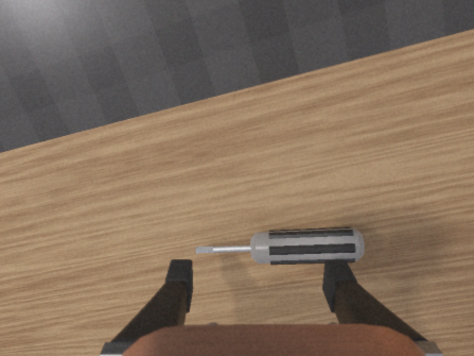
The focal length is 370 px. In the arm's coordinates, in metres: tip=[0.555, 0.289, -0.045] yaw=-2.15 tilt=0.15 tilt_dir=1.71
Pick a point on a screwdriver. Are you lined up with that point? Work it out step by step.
Screwdriver: pixel (299, 246)
Going straight down, the gripper lands at: (262, 218)
Gap right in the image ~ 0.020 m
Gap up in the image ~ -0.005 m
Image right, in the arm's axes = (cos(yaw), sin(yaw)) = (cos(-2.15), sin(-2.15)) = (-0.547, -0.837)
Image up, in the arm's axes = (-sin(yaw), cos(yaw)) = (0.837, -0.547)
Move = gap right * image right + gap up * image up = 0.020 * (-0.547, -0.837) + (-0.005) * (0.837, -0.547) = (-0.015, -0.014) m
New position = tip + move = (0.555, 0.289) + (-0.015, -0.014) = (0.540, 0.275) m
Distance to move = sqrt((-0.015)**2 + (-0.014)**2) = 0.021 m
Lined up (within 0.02 m)? 0.021 >= 0.02, so no
